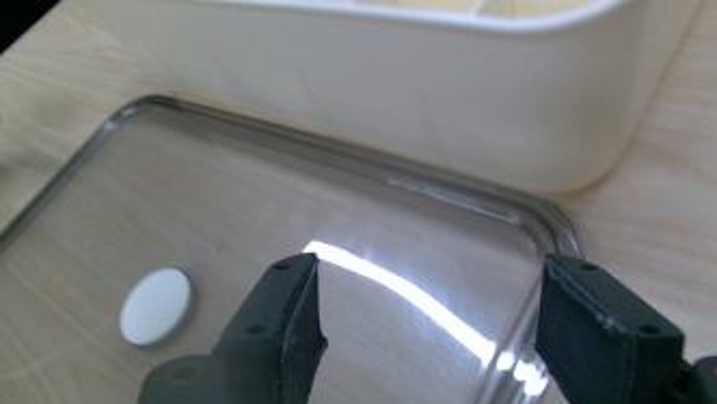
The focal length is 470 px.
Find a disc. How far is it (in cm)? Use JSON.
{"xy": [154, 305], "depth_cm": 20.0}
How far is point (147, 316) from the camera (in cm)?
19.8
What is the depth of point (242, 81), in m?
0.215
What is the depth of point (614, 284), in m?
0.086
